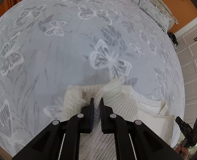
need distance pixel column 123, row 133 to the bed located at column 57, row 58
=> 6.2 inches
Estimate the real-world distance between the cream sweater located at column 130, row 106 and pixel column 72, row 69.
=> 5.6 inches
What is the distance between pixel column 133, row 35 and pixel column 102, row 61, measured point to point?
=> 8.3 inches
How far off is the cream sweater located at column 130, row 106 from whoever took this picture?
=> 6.3 inches
